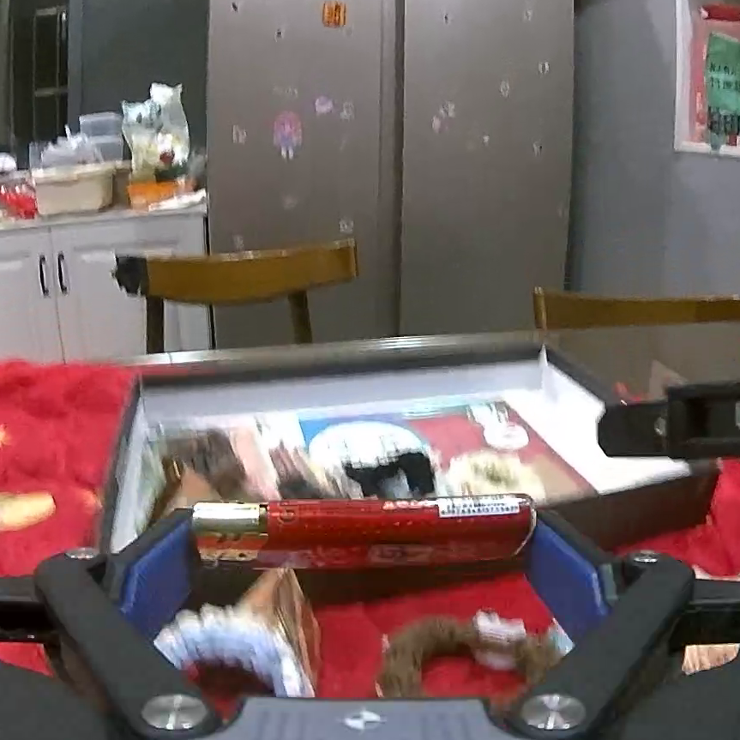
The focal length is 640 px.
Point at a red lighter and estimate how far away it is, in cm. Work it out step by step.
Location: (367, 528)
Opposite edges: (364, 500), (365, 569)
Apparent span = sqrt((365 - 364)^2 + (569 - 500)^2) = 69 px
Real span ≈ 1.6 cm
Depth = focal length * real span / apparent span = 640 * 1.6 / 69 = 14.8 cm
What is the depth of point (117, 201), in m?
1.892
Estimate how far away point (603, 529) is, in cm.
30.7
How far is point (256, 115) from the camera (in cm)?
137.2
